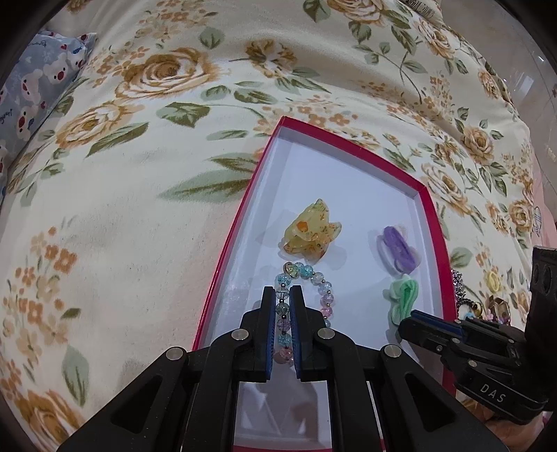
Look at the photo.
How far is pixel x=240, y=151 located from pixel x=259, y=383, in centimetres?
20.6 cm
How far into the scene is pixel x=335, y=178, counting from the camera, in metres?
0.219 m
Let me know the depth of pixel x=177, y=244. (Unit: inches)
5.6 in
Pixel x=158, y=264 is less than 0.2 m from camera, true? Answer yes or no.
yes
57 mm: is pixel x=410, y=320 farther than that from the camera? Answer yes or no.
yes
